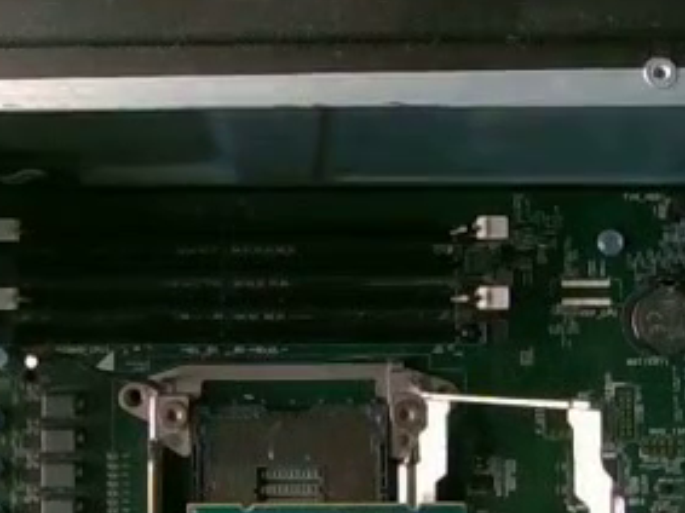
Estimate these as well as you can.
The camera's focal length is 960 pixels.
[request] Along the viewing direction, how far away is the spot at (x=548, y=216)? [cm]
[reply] Roughly 30.1 cm.
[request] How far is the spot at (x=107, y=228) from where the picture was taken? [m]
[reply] Somewhere near 0.291 m.
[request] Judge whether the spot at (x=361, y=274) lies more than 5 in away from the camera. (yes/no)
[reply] Yes.
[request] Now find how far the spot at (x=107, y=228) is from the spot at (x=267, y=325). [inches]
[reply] roughly 2.3 in
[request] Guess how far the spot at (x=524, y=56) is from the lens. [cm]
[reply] Maybe 14.9 cm.
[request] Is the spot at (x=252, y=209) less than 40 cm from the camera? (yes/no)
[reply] Yes.
